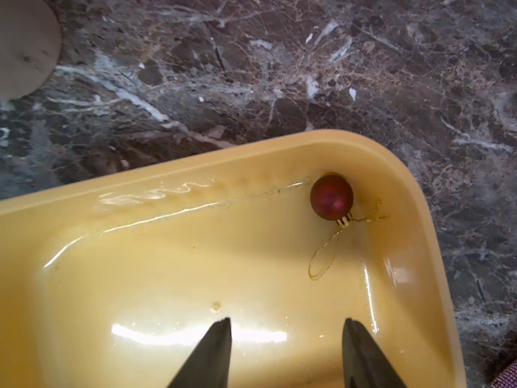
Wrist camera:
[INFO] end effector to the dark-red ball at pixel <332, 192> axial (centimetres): 7.7
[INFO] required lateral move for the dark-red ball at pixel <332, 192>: right
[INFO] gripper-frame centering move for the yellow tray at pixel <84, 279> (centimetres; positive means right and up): (-13.1, -3.3)
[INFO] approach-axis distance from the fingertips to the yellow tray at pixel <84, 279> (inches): 2.3
